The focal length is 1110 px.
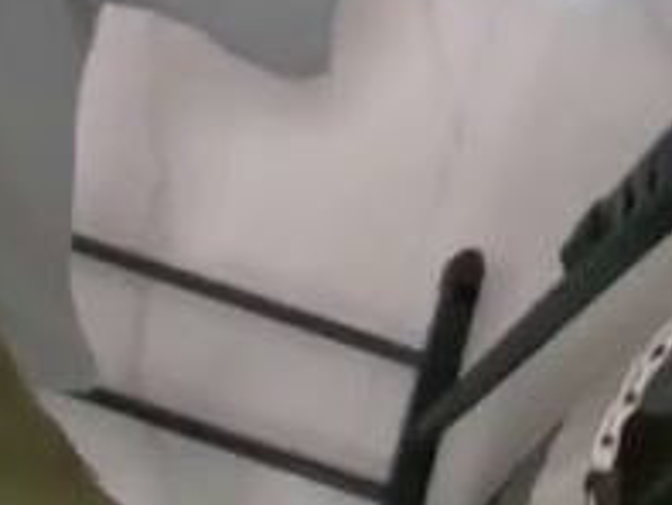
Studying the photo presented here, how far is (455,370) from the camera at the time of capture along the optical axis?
111.7 centimetres

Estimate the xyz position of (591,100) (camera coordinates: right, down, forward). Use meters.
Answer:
(0.288, -0.174, 1.287)

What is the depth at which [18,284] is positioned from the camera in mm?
675

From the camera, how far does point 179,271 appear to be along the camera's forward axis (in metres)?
1.127

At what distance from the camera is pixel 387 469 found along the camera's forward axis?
1.098 metres

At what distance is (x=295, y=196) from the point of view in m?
1.186

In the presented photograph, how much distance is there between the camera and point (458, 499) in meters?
1.091

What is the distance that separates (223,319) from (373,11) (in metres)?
0.413

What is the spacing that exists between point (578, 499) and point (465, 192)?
0.589 metres

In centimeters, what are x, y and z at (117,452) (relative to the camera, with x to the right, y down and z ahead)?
(-21.3, 19.3, 105.8)

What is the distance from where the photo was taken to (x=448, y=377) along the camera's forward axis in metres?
1.114

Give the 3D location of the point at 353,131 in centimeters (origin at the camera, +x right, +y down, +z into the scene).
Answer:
(1.7, -13.5, 122.5)

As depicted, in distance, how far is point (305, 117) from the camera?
4.007 feet

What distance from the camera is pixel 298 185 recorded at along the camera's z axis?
1191mm
